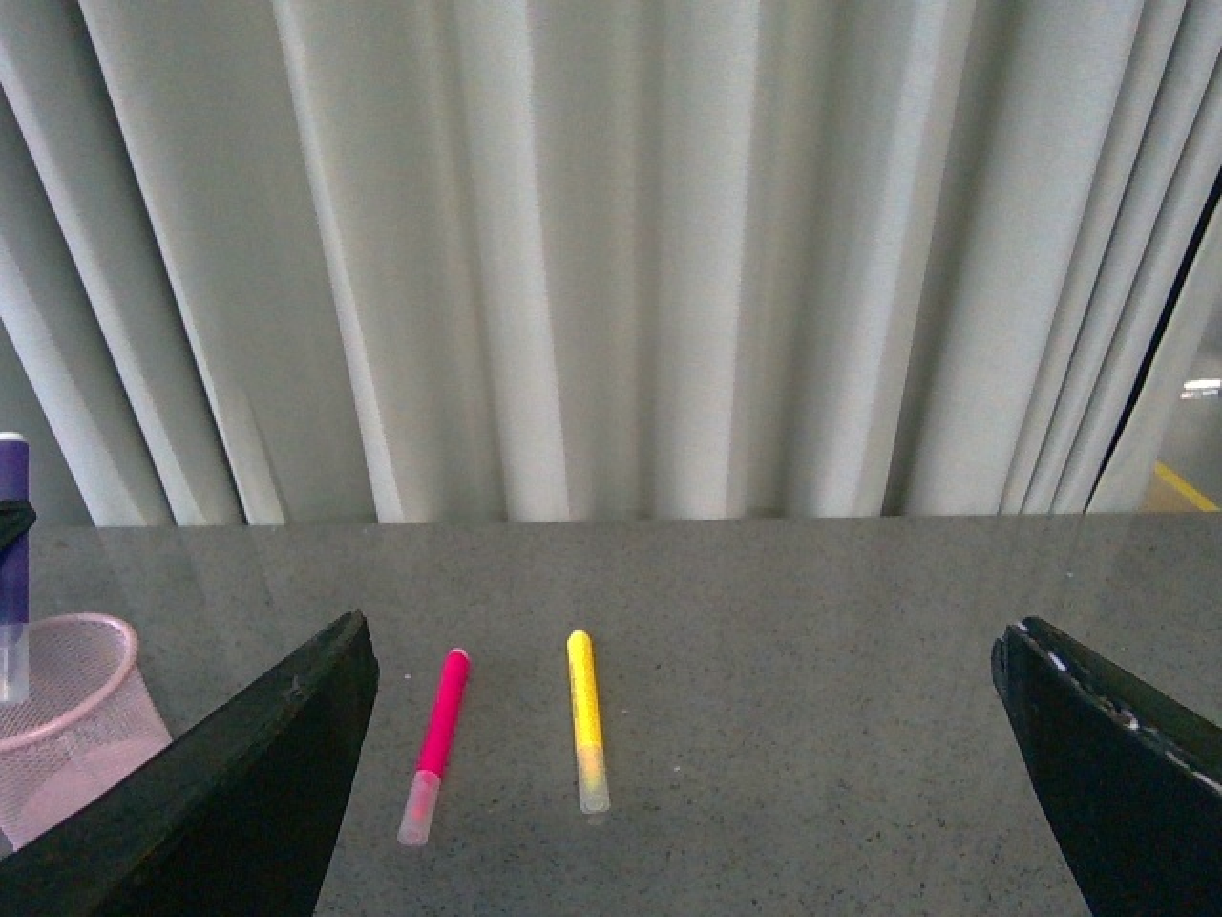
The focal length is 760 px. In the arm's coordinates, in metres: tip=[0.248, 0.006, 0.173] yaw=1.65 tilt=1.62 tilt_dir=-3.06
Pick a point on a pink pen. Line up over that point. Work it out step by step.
Pink pen: pixel (426, 784)
Where the gripper would land: below the image
Gap right in the image ≈ -0.119 m
Gap up in the image ≈ 0.211 m
Image right, in the arm's axes = (cos(yaw), sin(yaw)) = (cos(1.65), sin(1.65)) = (-0.079, 0.997)
Image up, in the arm's axes = (-sin(yaw), cos(yaw)) = (-0.997, -0.079)
Move = gap right * image right + gap up * image up = -0.119 * (-0.079, 0.997) + 0.211 * (-0.997, -0.079) = (-0.201, -0.135) m
Goal = tip + move = (0.248, 0.006) + (-0.201, -0.135) = (0.047, -0.129) m
Distance to move = sqrt((-0.201)^2 + (-0.135)^2) = 0.242 m
Lined up already (within 0.02 m)? 0.242 >= 0.02, so no
